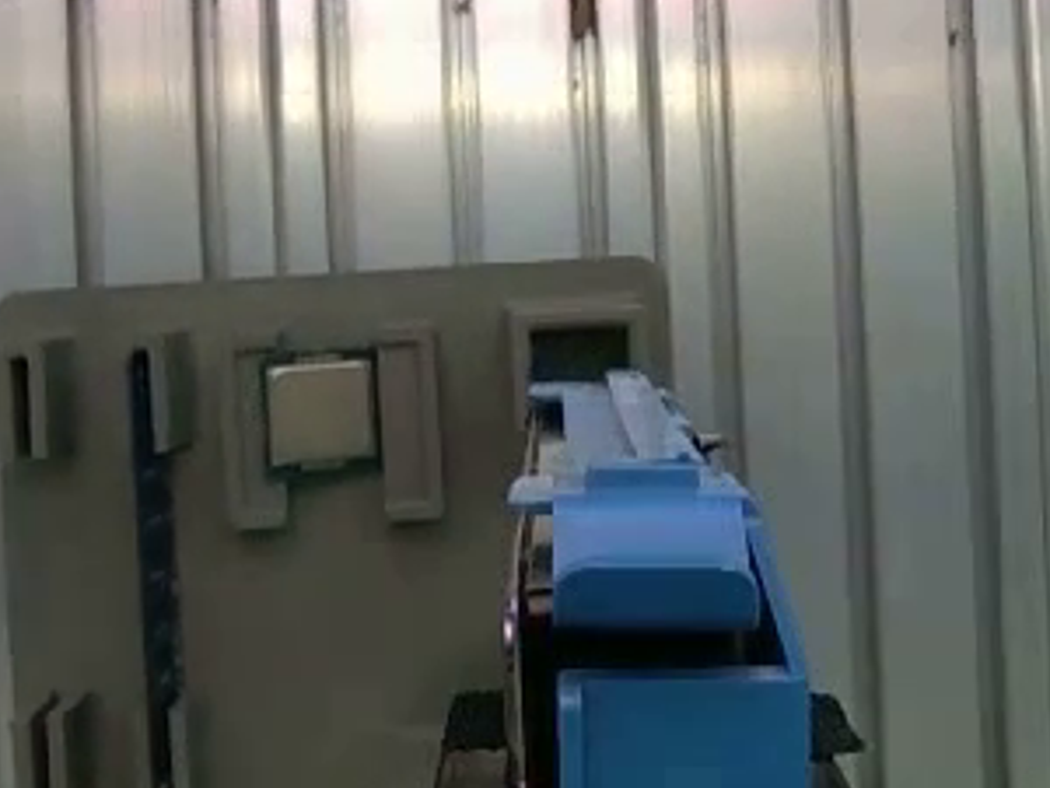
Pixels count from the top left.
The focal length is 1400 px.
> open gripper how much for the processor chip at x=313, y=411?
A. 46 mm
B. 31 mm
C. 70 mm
B
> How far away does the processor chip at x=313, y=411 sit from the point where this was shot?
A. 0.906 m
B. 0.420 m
B
